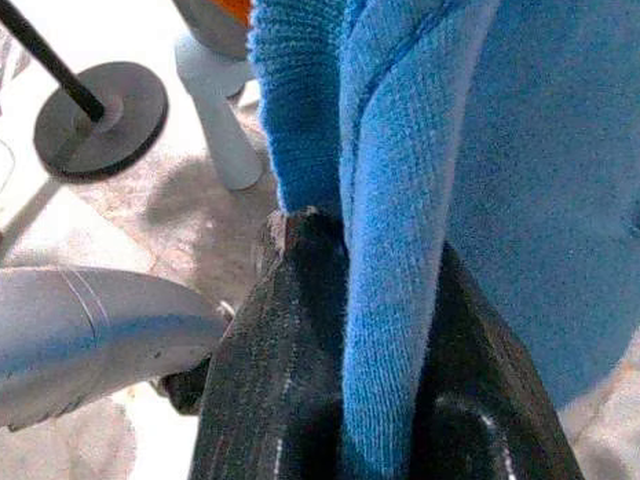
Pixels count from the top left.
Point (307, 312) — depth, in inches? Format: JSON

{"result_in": 2.6}

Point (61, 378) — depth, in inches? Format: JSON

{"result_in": 13.0}

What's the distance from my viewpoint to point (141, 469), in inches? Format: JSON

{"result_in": 33.5}

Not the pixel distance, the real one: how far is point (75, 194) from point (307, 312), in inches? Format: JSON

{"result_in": 44.1}

